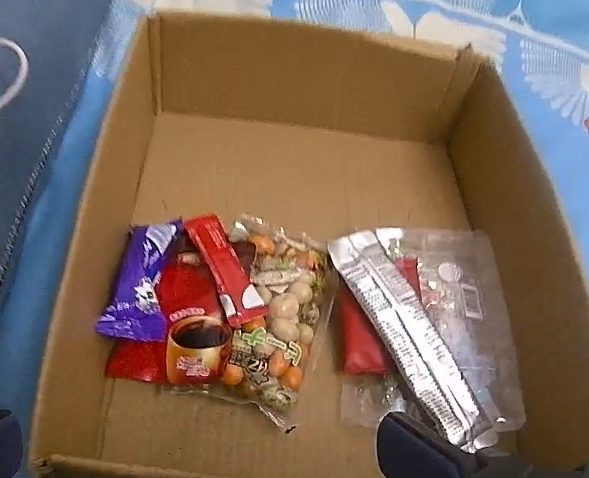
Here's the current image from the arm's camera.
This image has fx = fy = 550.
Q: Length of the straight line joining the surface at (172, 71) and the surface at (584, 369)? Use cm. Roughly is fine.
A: Roughly 36 cm
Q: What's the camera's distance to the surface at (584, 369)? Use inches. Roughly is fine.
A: Roughly 10 in
